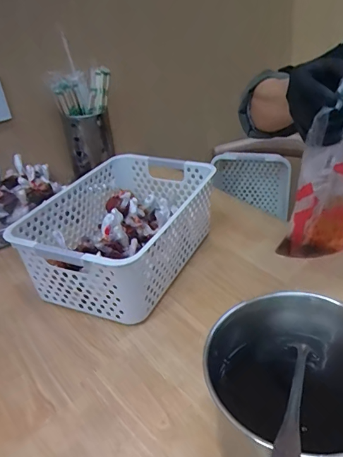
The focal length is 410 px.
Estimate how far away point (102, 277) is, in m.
0.58
